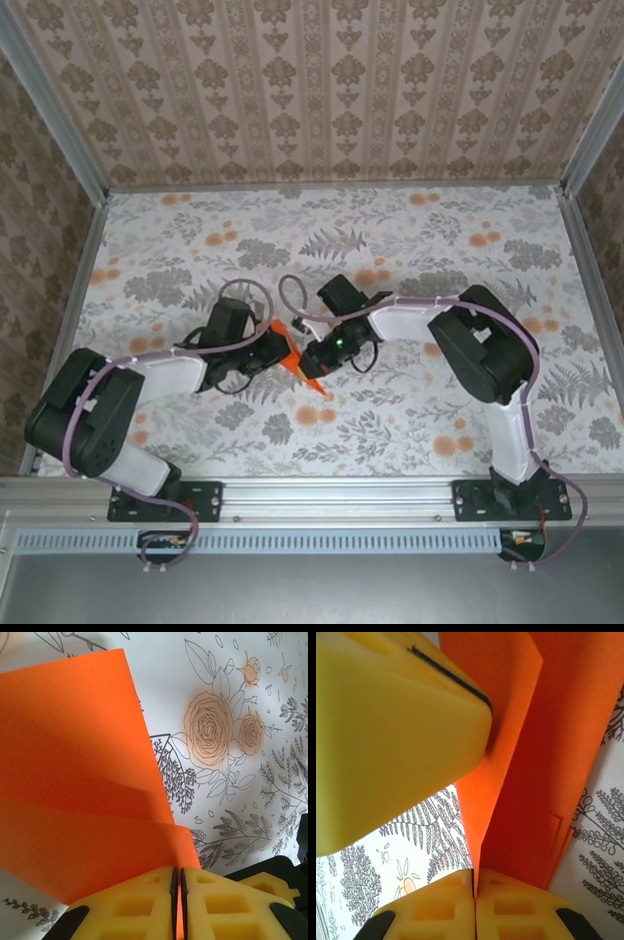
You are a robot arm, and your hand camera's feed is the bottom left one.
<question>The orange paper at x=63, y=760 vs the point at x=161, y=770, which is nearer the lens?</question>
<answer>The orange paper at x=63, y=760</answer>
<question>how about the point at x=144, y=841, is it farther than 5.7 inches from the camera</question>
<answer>No</answer>
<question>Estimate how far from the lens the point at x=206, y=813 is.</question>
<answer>Around 13.7 centimetres</answer>
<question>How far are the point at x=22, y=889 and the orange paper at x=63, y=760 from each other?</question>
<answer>Around 4.4 centimetres</answer>
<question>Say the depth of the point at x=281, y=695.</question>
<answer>Around 17.9 centimetres</answer>
